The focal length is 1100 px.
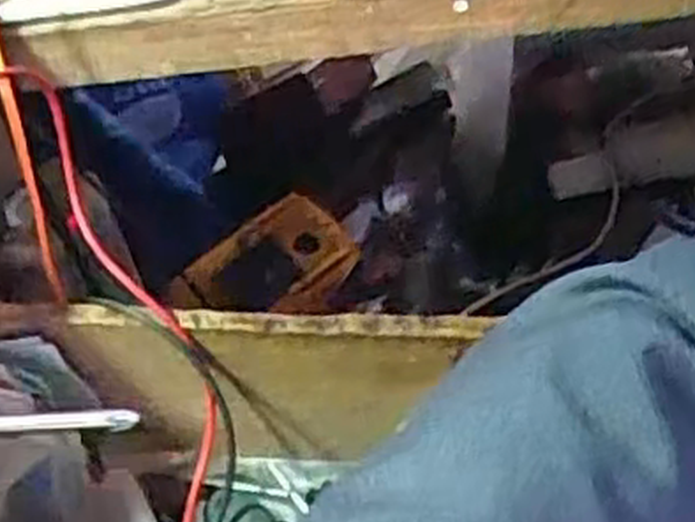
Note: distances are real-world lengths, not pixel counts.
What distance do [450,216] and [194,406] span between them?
1.471ft

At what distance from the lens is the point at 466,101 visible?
0.929 m

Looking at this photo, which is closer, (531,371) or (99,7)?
(531,371)

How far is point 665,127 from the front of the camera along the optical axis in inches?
34.57

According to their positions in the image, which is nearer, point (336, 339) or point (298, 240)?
point (336, 339)

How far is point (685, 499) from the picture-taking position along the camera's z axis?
0.325 meters

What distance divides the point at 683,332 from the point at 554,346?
4.0 cm

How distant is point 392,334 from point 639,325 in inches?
5.48

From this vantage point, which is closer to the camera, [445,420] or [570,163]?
[445,420]

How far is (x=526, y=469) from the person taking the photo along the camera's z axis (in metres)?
0.308

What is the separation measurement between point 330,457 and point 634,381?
0.703 ft

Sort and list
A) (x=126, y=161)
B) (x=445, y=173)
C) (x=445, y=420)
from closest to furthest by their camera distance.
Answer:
(x=445, y=420)
(x=126, y=161)
(x=445, y=173)

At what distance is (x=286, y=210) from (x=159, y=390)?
0.397 metres

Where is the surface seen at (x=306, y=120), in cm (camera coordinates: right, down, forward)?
(-3.3, -11.4, 89.0)

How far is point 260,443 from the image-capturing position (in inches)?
20.47

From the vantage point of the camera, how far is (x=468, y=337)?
467 mm

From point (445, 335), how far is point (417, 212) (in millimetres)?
499

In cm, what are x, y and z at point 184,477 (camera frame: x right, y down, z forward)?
(-7.5, 9.9, 51.7)

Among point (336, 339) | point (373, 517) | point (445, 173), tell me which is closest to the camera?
point (373, 517)

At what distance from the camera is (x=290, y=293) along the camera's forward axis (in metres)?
0.874

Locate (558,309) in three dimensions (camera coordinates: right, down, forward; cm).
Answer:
(7.2, 1.6, 37.5)

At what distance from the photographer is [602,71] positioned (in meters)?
0.862

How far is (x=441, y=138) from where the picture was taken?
0.942 meters
